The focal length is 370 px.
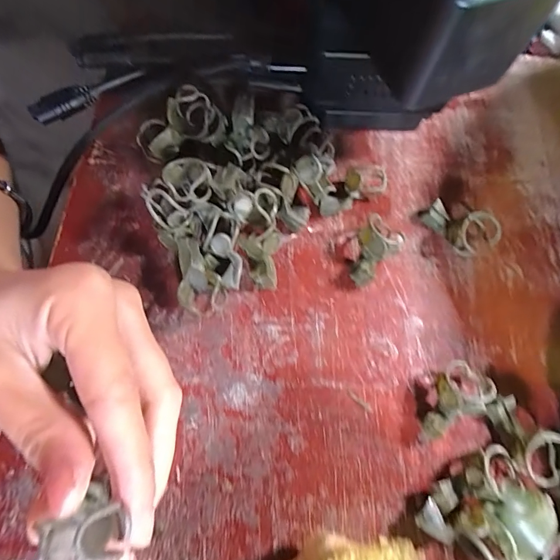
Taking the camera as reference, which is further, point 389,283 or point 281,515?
point 389,283

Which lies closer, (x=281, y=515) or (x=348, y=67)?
(x=281, y=515)

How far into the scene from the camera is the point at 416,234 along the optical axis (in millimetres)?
201

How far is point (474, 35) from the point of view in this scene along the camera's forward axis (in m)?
0.13

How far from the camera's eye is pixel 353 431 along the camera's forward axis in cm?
16.8

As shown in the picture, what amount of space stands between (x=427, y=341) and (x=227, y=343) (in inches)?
3.90

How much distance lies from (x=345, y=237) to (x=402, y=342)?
6.2 cm

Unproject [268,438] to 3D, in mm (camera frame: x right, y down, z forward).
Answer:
(-5, 73, 166)

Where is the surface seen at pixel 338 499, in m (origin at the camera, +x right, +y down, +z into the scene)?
(0.026, 0.097, 0.159)

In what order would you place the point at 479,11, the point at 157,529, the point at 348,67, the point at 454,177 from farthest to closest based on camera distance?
the point at 454,177, the point at 348,67, the point at 157,529, the point at 479,11

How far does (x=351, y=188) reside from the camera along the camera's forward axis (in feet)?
0.63

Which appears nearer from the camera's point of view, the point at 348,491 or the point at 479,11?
the point at 479,11

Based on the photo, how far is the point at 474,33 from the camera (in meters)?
0.13

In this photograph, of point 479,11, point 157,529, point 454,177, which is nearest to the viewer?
point 479,11

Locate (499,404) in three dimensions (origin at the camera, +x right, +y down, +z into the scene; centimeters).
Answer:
(10.0, 5.7, 16.7)

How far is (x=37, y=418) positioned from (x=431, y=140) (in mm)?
234

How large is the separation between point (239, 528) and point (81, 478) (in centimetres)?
8.3

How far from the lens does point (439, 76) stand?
0.490 ft

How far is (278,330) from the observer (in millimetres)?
182

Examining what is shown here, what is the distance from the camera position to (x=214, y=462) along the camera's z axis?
0.16m

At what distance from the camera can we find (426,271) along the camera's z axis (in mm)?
197

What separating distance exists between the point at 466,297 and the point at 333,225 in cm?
7.8

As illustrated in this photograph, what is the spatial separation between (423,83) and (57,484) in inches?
7.45
